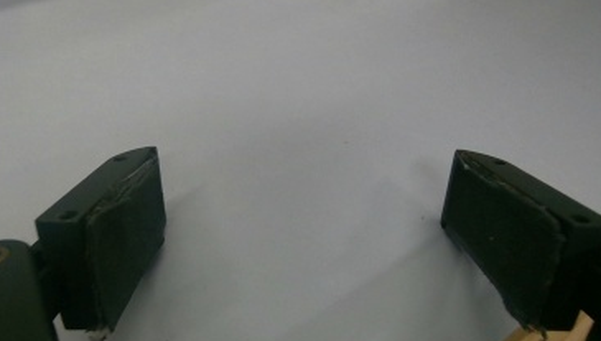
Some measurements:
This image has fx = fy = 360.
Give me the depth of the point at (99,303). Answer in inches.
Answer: Roughly 2.3 in from the viewpoint.
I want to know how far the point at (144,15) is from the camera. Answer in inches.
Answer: Roughly 6.2 in.
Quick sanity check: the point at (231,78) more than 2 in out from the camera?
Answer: Yes.
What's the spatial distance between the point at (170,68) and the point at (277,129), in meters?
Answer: Straight line: 0.052 m.
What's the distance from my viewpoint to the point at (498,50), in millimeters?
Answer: That's 157 mm.
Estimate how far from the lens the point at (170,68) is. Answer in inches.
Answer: 5.4 in.
